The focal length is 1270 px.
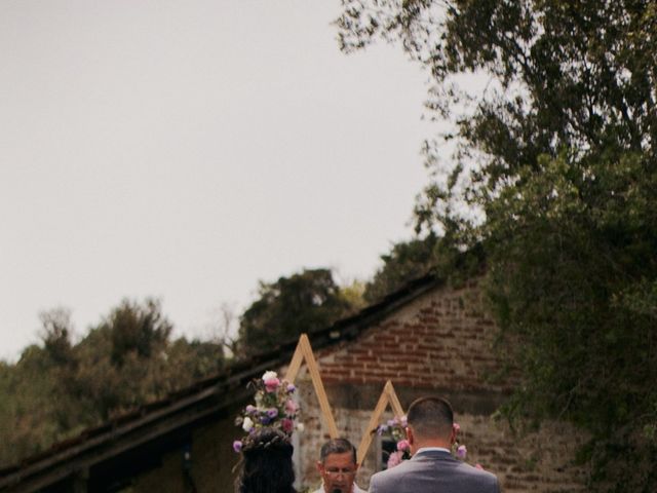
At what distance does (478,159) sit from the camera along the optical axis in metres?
16.1

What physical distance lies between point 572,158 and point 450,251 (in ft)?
7.38

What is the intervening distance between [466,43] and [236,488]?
10.6 meters

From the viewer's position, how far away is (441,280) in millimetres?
16828

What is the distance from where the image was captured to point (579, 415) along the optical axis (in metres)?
14.9

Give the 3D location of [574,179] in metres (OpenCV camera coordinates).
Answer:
(2.69, -0.73, 13.87)

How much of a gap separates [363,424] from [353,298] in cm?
2733

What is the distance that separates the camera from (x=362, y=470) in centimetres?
1562

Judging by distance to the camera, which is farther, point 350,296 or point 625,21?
point 350,296

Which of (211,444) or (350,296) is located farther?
(350,296)

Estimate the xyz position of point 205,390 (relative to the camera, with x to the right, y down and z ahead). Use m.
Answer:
(-1.48, 1.74, 15.27)

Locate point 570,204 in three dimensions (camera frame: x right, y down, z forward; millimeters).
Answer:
(2526, -434, 13258)

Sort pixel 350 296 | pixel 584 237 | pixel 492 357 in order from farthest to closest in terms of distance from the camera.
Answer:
pixel 350 296, pixel 492 357, pixel 584 237

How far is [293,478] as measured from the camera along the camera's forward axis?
6.37 meters

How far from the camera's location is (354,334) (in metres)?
16.2

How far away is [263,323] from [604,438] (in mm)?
27127

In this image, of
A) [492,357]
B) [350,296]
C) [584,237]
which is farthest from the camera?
[350,296]

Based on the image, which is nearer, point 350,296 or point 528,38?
point 528,38

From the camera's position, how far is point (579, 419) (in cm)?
1496

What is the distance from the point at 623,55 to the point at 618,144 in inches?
39.7

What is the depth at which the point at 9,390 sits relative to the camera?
3631 cm

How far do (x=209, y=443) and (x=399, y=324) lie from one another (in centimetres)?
309

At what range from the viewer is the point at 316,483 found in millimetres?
15359
